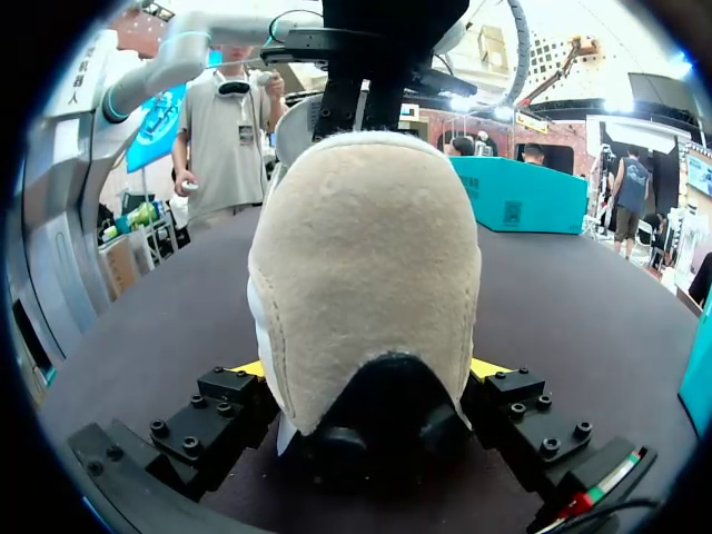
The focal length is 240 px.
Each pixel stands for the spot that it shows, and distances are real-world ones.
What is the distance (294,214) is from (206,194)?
95.5cm

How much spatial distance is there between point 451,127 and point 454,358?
7.115 meters

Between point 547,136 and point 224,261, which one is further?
point 547,136

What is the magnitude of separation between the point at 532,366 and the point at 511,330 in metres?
0.039

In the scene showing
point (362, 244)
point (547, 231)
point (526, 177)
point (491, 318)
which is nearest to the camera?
point (362, 244)

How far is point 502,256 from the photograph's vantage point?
29.0cm

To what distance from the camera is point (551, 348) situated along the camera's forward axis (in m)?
0.133

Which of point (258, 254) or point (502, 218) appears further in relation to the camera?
point (502, 218)

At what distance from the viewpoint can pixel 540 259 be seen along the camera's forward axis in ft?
0.916

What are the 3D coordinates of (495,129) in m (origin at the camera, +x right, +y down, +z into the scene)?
(3.380, -3.949, 4.864)

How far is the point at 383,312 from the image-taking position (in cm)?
5.5

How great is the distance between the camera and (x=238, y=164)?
762 mm

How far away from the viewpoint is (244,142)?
0.758 meters

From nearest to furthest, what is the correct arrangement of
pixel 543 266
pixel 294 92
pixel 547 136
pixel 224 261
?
pixel 543 266, pixel 224 261, pixel 547 136, pixel 294 92

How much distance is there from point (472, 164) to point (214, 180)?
0.889m

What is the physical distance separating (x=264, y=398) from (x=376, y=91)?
172mm

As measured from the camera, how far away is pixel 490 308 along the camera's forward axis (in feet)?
0.614

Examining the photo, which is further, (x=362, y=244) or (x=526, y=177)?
(x=526, y=177)

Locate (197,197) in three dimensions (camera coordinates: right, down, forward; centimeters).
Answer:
(-68.5, -29.9, 69.5)

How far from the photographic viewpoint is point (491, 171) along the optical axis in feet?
1.217

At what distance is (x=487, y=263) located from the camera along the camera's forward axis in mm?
271

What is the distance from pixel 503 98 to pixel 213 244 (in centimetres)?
722.9

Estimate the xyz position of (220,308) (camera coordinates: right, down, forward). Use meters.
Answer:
(-0.149, 0.034, 0.194)
